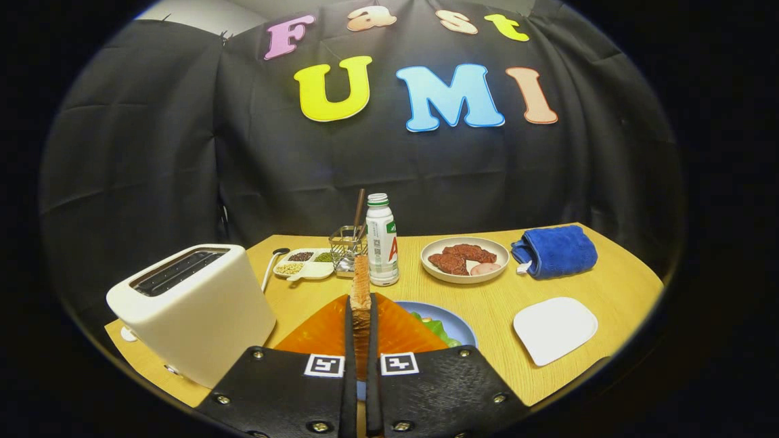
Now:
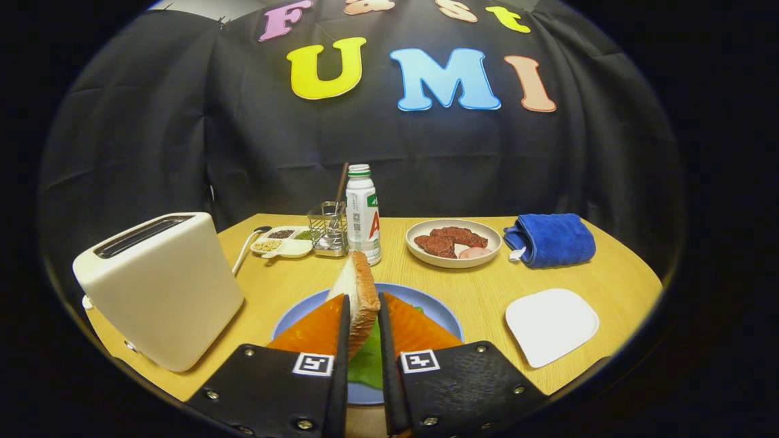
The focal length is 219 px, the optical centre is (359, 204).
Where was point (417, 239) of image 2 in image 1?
[431, 258]
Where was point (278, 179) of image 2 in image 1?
[293, 201]
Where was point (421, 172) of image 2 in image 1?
[432, 191]
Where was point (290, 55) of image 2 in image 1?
[297, 75]
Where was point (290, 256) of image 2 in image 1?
[313, 278]
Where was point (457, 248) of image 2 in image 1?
[469, 264]
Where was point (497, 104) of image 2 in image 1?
[501, 120]
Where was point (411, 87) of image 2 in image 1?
[419, 107]
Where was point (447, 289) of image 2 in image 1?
[461, 303]
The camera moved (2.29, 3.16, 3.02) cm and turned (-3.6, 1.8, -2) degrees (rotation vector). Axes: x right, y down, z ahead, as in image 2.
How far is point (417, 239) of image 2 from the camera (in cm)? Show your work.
Match in image 1: (431, 258)
Lens distortion: too large to triangulate
Depth by eye: about 46.2 cm
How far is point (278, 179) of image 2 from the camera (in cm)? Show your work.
Match in image 1: (293, 201)
Lens distortion: small
Corrected for the turn = (293, 201) rotated by (3.6, -1.8, 2) degrees = (286, 185)
Shift in x = 286 - 278 = 8 px, too small to triangulate
Depth by eye: about 76.5 cm
